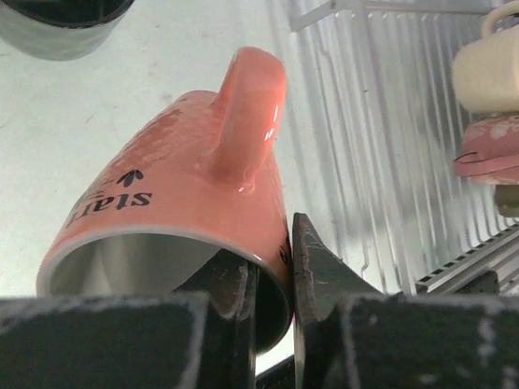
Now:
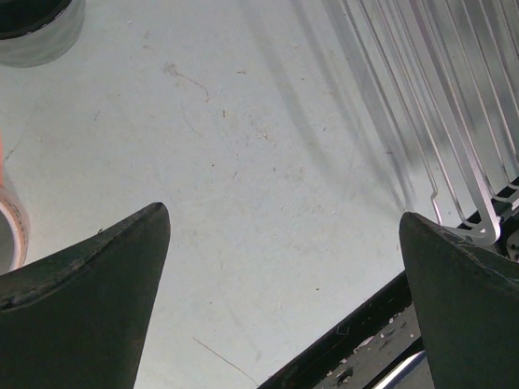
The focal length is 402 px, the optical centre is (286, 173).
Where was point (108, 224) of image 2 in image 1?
[68, 221]
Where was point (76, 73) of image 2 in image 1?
[83, 77]
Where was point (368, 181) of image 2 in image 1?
hidden
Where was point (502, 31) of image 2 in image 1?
[439, 145]
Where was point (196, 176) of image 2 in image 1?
hidden
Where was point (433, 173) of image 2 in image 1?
[367, 249]
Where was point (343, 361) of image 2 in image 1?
out of view
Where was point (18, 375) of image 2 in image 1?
on the gripper
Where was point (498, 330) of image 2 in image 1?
on the gripper
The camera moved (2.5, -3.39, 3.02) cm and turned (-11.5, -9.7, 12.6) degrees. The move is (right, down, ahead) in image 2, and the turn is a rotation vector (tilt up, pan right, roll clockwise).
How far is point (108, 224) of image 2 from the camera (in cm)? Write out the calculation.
Same point in image 1: (68, 221)
Lens distortion: small
Without the rotation = (68, 221) rotated by (11.5, 9.7, -12.6) degrees = (157, 175)
Parallax in x = 157 − 108 = 49 px
Pixels from centre = 157 − 286 = -129 px
Depth = (focal length × move right − pixels from centre × move ahead) ÷ parallax = (402 × 2.5 − (-129) × 3.02) ÷ 49 = (1005 − (-389.58)) ÷ 49 = 1394.58 ÷ 49 = 28.5 cm
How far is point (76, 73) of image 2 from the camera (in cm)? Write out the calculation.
Same point in image 1: (83, 77)
Lens distortion: small
Without the rotation = (83, 77) rotated by (11.5, 9.7, -12.6) degrees = (129, 38)
Parallax in x = 129 − 76 = 53 px
Pixels from centre = 129 − 286 = -157 px
Depth = (focal length × move right − pixels from centre × move ahead) ÷ parallax = (402 × 2.5 − (-157) × 3.02) ÷ 53 = (1005 − (-474.14)) ÷ 53 = 1479.14 ÷ 53 = 27.9 cm
